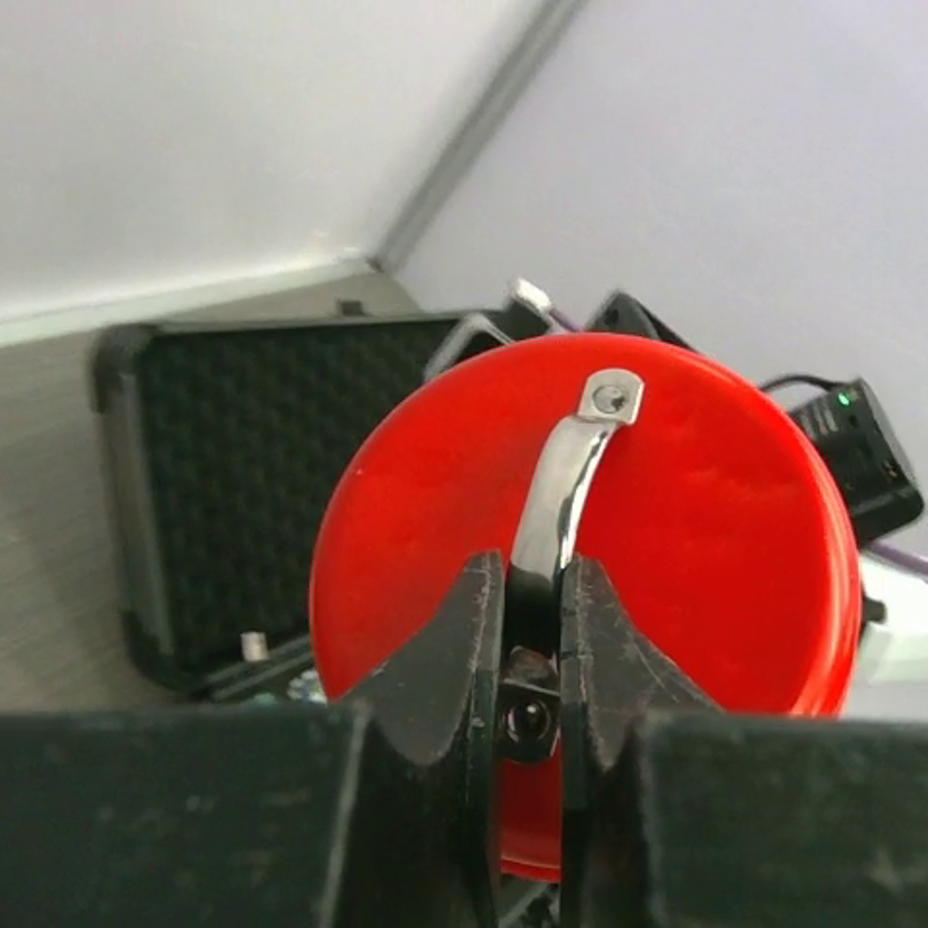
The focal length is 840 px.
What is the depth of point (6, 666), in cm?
47.8
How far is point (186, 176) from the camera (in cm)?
66.0
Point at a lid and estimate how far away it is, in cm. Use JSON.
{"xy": [714, 521], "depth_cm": 15.0}
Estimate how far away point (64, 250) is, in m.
0.625
